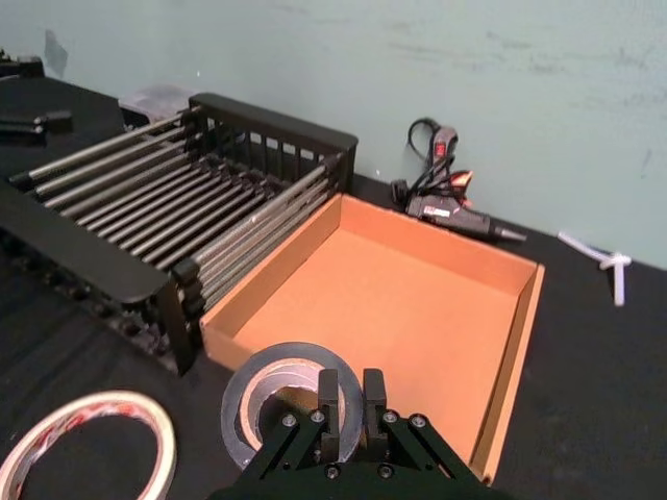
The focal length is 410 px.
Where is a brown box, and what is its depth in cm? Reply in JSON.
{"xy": [415, 301], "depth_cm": 35.9}
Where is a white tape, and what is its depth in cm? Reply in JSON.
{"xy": [126, 403], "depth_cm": 26.3}
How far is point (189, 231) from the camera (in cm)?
39.4
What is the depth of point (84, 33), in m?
0.661
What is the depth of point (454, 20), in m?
0.382
